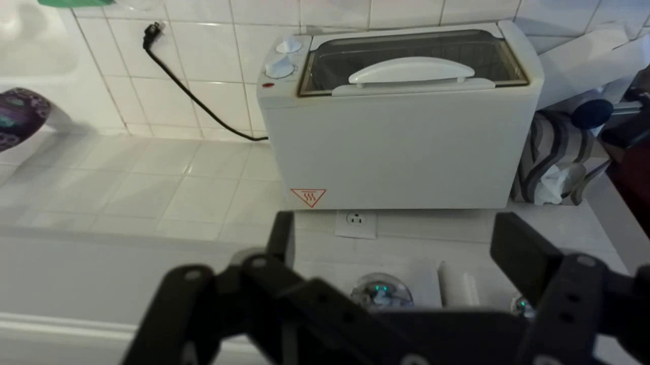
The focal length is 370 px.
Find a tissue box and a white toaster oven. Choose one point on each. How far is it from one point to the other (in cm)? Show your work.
Tissue box: at (564, 162), depth ~ 61.0 cm
White toaster oven: at (401, 147), depth ~ 52.2 cm
Difference across the image ~ 28.4 cm
Depth difference = 61.0 - 52.2 = 8.8 cm
Straight-line distance = sqrt(difference across the image**2 + depth difference**2) = sqrt(28.4**2 + 8.8**2) = 29.7 cm
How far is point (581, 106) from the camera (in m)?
0.623
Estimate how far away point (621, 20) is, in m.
0.568
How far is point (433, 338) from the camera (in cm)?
8.6
